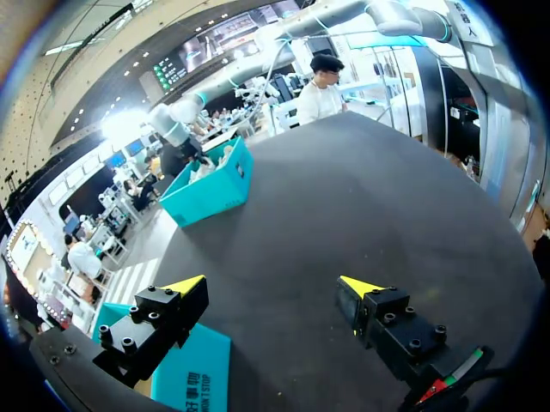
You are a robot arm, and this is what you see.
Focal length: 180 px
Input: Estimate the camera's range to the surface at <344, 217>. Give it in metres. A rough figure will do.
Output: roughly 0.37 m
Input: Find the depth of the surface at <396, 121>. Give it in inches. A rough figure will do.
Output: roughly 61 in
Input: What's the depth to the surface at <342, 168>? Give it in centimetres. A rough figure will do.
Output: roughly 51 cm
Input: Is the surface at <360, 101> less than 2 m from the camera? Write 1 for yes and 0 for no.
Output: 0
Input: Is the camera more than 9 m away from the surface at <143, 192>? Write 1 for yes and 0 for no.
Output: 0
